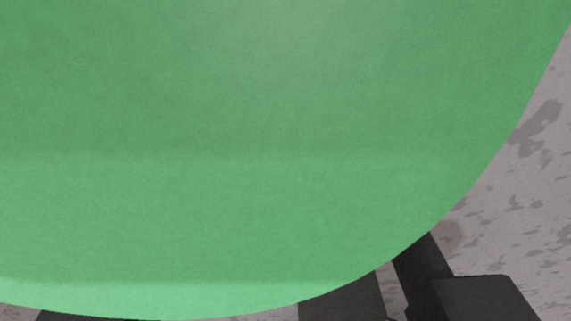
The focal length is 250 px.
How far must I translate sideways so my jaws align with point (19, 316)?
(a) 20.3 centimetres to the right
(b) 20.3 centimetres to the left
b

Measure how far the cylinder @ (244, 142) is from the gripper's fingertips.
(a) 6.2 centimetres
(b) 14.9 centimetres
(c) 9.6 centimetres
c

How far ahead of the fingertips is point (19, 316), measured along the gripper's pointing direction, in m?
0.010 metres

